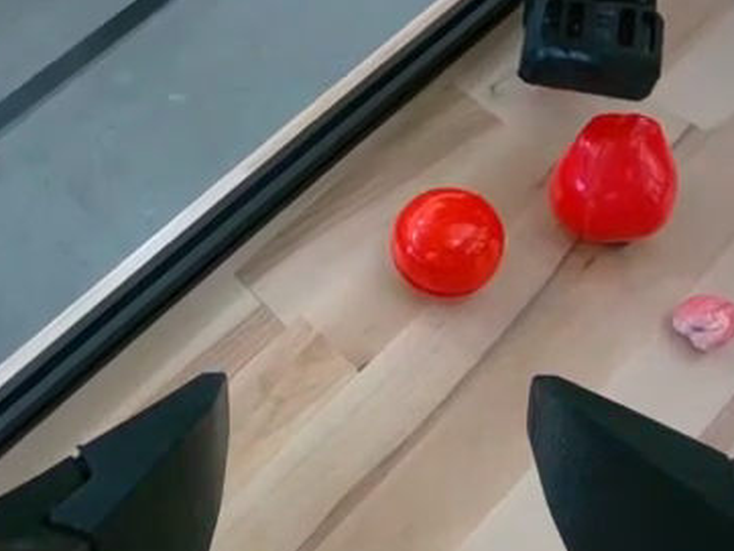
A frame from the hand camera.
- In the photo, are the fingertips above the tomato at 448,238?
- No.
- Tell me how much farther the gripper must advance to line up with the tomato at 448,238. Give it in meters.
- 0.201 m.
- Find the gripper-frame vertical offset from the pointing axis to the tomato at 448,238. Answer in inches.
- 1.1 in down.
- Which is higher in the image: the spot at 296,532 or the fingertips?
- The fingertips.
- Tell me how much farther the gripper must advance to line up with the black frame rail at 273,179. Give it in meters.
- 0.268 m.
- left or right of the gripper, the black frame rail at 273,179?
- Left.
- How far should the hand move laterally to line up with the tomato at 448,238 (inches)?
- 1.9 in right.
